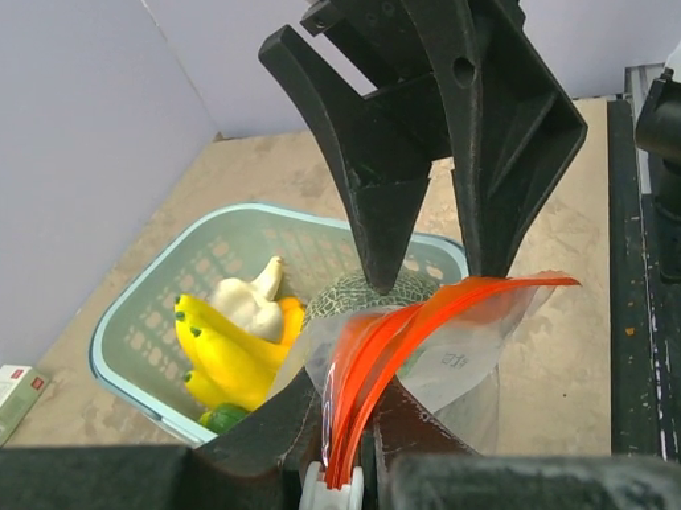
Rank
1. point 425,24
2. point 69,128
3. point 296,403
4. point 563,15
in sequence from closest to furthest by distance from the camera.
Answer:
point 296,403, point 425,24, point 563,15, point 69,128

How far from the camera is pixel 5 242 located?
0.690 meters

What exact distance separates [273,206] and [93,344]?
0.601ft

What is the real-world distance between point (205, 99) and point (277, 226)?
632 mm

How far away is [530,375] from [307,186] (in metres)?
0.456

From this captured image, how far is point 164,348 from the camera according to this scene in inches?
18.32

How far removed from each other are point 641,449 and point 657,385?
0.194ft

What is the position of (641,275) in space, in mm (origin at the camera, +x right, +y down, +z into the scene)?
(295, 20, 480)

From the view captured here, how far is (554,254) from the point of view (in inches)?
21.11

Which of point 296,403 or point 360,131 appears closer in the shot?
point 296,403

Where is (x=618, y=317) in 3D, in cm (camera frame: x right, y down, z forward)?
(25.9, 5.9, 46.0)

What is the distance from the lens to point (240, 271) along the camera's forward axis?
0.509 m

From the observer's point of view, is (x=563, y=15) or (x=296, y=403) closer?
(x=296, y=403)

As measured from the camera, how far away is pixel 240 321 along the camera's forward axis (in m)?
0.479

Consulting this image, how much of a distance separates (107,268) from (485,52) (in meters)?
0.766

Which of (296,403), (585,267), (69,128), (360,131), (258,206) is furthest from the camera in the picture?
(69,128)

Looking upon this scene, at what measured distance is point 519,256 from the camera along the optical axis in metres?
0.551

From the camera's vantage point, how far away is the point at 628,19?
65.6 centimetres

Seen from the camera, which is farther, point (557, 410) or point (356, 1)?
point (557, 410)

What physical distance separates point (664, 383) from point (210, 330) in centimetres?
36.2

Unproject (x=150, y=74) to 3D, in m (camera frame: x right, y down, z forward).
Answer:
(-0.323, -0.306, 0.903)

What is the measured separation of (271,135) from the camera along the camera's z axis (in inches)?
37.35

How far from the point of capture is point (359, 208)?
22.8 centimetres
